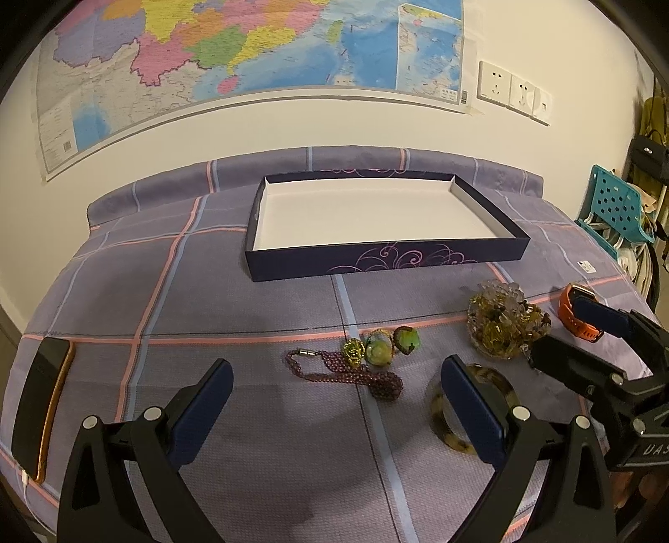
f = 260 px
Of the two, point x=418, y=424 and point x=430, y=337, the one nearest the camera is point x=418, y=424.
Point x=355, y=193 is at a depth of 0.340 meters.
Point x=361, y=404 and point x=355, y=193 are 0.285 meters apart.
Measured from the camera, point x=523, y=182 is 0.456 meters away.
Seen from the camera, of point x=361, y=404 and point x=366, y=183 the further one is point x=366, y=183.
The camera is separated from point x=492, y=104 by 0.351 meters.
The real-world distance between point x=366, y=183 and point x=430, y=337 is approximately 0.257 meters.
